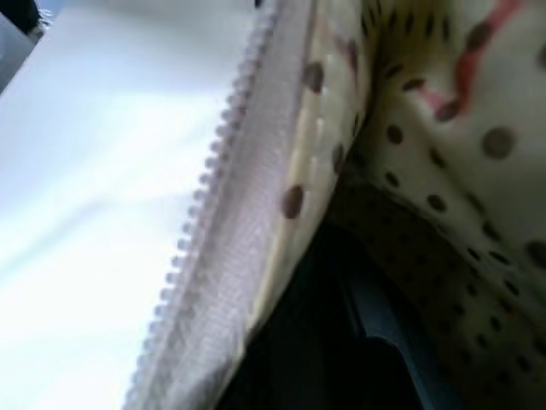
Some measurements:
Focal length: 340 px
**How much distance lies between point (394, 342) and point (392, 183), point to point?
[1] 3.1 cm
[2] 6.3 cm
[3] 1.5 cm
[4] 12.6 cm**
1

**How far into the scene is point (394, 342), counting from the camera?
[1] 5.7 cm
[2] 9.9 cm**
1

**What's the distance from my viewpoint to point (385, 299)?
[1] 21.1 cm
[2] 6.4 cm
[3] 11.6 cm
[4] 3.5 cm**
2

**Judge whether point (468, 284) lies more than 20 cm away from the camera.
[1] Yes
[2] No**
2

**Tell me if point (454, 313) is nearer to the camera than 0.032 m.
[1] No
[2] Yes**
1

